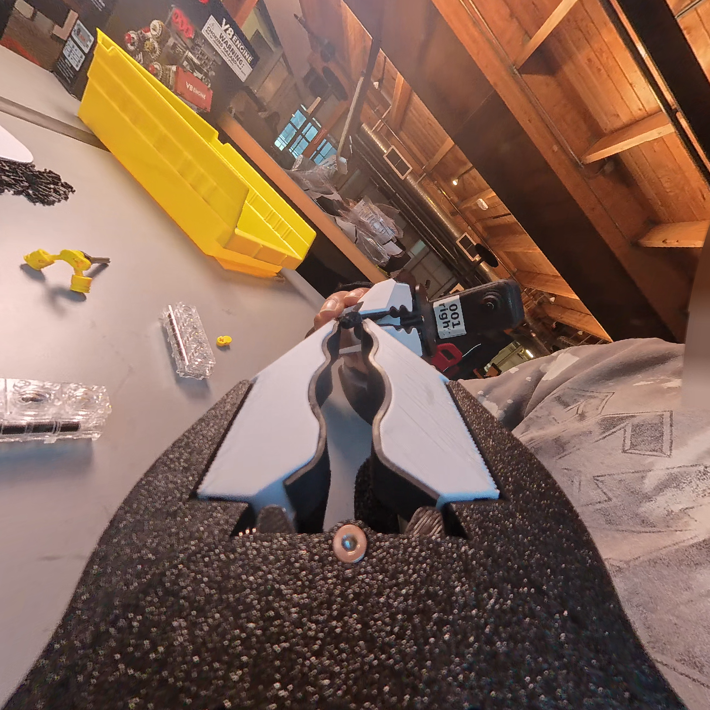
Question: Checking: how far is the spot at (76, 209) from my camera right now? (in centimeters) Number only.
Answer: 25.5

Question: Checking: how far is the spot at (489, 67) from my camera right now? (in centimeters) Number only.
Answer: 306.1

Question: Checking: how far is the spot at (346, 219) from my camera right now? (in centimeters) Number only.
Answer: 74.1

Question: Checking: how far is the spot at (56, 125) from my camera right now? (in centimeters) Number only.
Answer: 33.5

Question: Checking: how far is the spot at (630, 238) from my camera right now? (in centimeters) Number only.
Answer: 356.4

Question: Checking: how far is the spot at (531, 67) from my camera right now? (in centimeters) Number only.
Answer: 307.1

